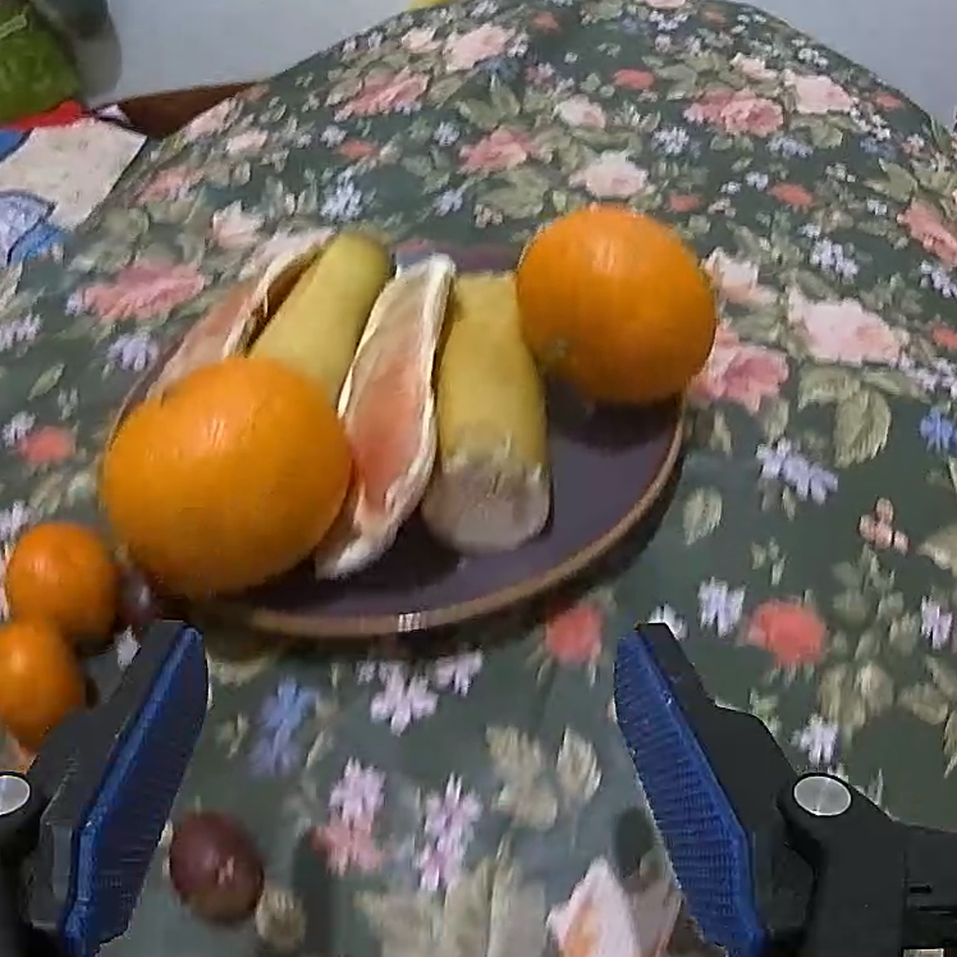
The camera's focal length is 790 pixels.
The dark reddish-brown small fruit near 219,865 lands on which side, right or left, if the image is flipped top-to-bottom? left
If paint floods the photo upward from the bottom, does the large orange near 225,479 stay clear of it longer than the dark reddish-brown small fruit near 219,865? yes
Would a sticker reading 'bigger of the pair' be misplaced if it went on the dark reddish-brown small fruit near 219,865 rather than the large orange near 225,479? yes
